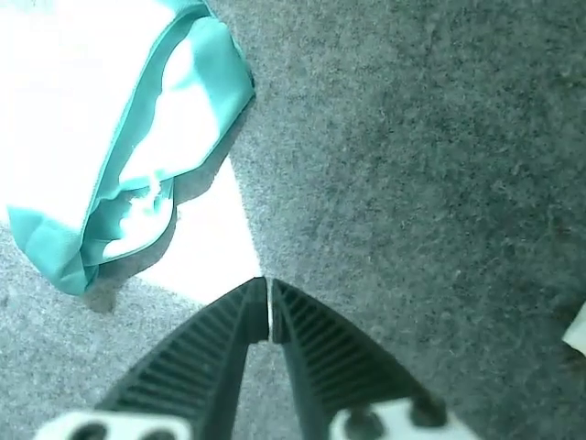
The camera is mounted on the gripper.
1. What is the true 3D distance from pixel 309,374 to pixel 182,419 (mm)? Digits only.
28
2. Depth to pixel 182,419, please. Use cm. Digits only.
7.7
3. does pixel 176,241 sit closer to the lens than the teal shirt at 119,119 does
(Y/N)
N
